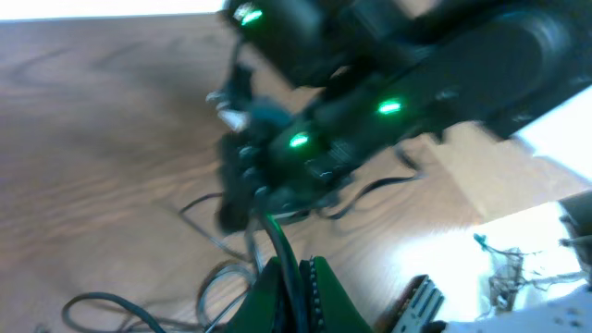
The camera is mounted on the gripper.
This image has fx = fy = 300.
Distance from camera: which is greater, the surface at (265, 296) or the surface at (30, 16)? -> The surface at (30, 16).
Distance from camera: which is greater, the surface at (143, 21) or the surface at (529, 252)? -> The surface at (529, 252).
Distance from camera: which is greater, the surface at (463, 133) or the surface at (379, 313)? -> The surface at (463, 133).
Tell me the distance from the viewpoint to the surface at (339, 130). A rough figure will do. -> About 167 mm.
